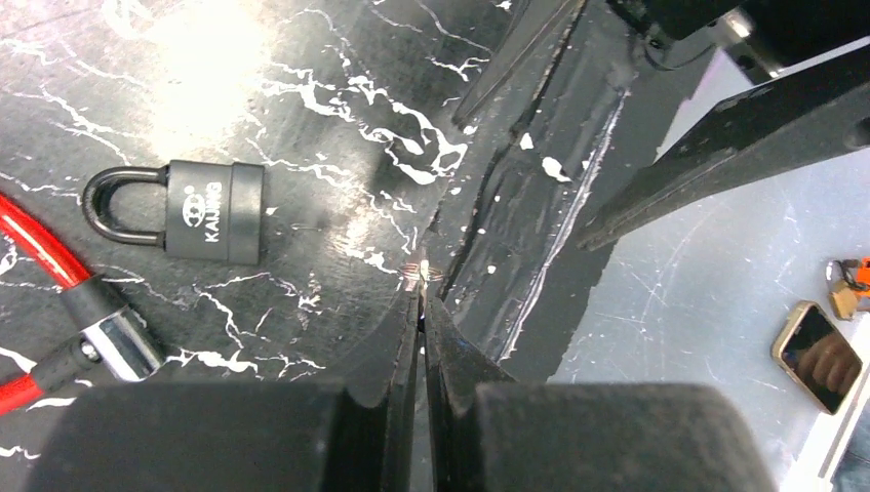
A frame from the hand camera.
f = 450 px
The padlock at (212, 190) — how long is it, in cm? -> 8.8 cm.
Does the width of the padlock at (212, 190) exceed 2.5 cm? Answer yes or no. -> Yes.
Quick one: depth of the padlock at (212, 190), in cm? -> 23.3 cm.
